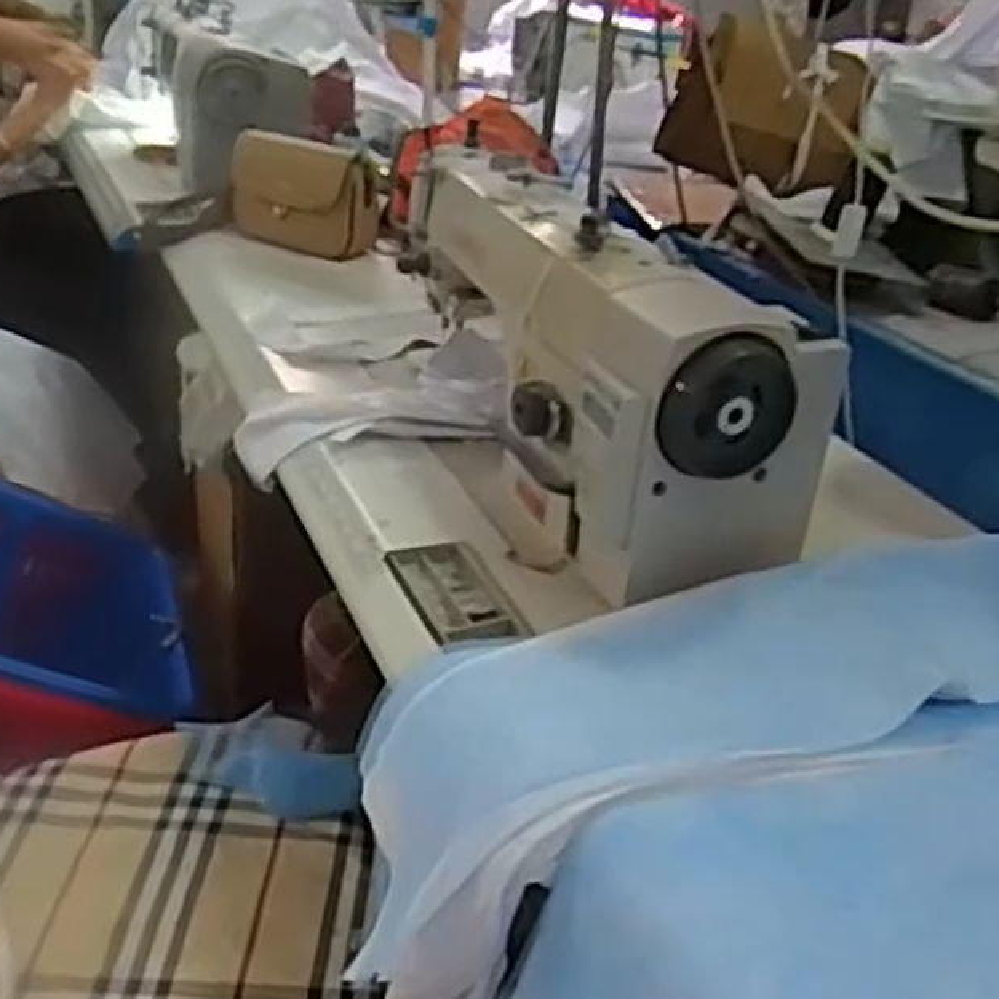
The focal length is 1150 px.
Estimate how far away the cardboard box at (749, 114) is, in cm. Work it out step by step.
Endpoints: (668, 104), (848, 166)
Real size ≈ 25.4 cm
Size in the image = √((848 − 668)² + (166 − 104)²) = 190 px
Depth = focal length × real size ÷ size in the image = 1150 × 25.4 ÷ 190 = 153.7 cm
